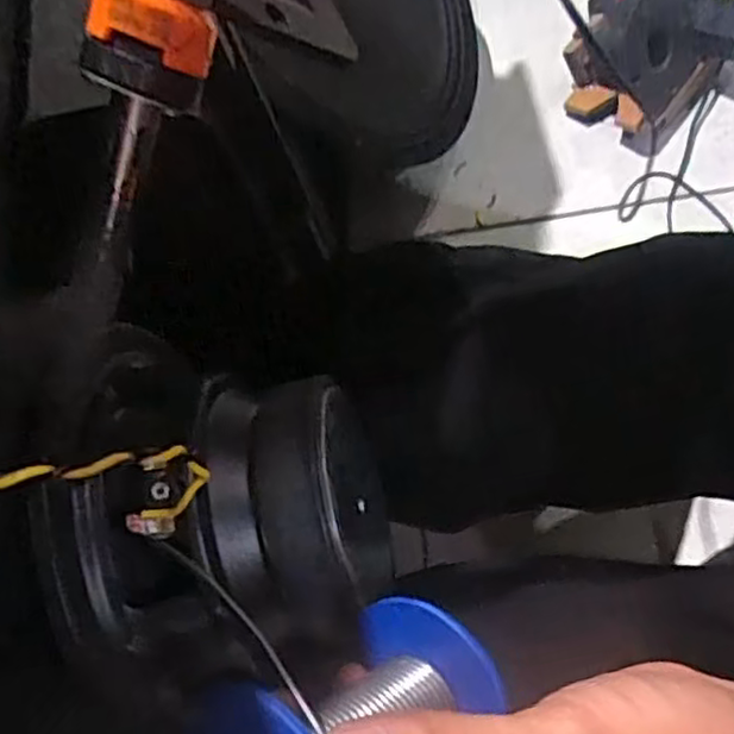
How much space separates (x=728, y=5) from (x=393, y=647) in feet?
2.67

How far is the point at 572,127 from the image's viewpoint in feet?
2.74

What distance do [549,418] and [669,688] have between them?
7.88 inches

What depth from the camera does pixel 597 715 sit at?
0.19m

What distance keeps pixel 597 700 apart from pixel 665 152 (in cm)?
72.3

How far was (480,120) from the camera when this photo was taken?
0.87 metres

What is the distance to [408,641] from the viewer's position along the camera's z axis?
0.745 ft

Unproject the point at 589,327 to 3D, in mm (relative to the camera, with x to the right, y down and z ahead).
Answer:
(110, -18, 376)

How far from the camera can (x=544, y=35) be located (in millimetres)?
882

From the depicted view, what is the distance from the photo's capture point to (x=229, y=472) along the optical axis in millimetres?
290

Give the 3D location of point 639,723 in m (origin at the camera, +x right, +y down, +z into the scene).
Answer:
(0.071, 0.093, 0.187)

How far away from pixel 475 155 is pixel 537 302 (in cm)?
52.3

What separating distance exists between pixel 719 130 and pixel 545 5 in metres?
0.24

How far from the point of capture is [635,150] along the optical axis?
80.6cm

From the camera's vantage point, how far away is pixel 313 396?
0.993 feet

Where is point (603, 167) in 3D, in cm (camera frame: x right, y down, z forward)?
(24.6, -20.0, 80.6)

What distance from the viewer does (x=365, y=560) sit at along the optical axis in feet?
1.26
